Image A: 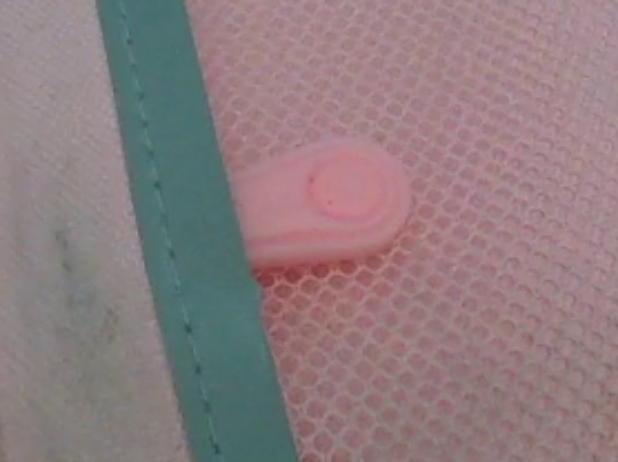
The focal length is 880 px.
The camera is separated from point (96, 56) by 0.101 m.
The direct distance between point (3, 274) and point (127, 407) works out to 0.020 m.
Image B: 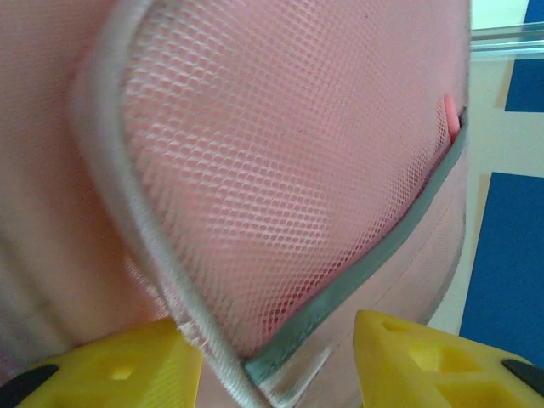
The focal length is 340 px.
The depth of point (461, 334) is 0.507 m.
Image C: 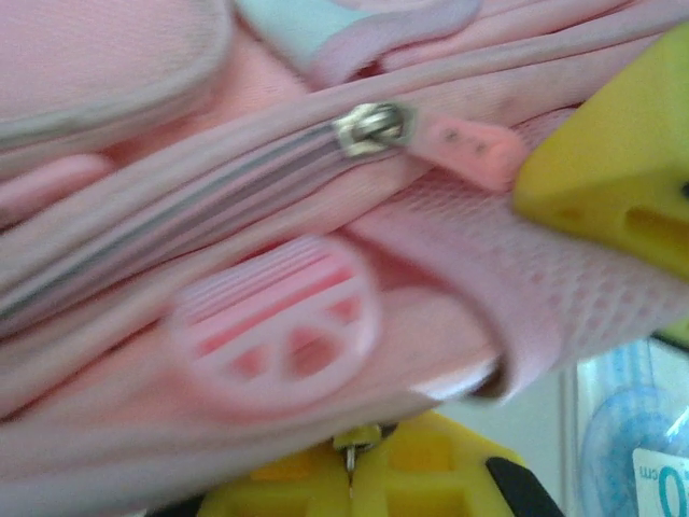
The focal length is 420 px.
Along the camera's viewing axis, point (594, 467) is 0.200 m out.
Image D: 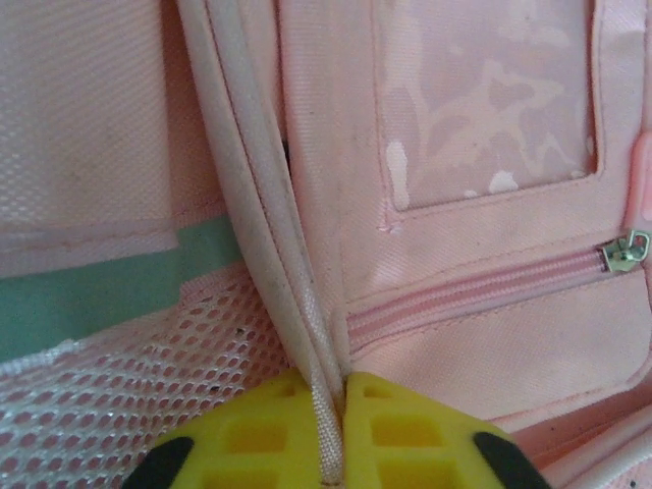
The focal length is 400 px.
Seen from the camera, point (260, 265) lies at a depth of 0.077 m.
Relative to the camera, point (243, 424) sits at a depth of 0.069 m.
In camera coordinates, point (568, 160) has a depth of 0.133 m.
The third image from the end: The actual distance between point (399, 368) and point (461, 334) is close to 0.545 m.
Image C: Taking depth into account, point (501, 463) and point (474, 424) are 0.144 m apart.
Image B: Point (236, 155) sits 0.075 m from the camera.
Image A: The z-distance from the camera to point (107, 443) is 0.082 m.
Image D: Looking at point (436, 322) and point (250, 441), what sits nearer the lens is point (250, 441).
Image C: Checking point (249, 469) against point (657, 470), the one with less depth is point (249, 469).
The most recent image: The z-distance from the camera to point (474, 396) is 0.117 m.
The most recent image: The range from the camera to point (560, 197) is 0.130 m.
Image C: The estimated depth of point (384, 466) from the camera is 0.063 m.
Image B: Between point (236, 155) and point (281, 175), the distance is 0.014 m.
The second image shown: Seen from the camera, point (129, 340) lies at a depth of 0.074 m.
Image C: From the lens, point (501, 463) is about 0.062 m away.
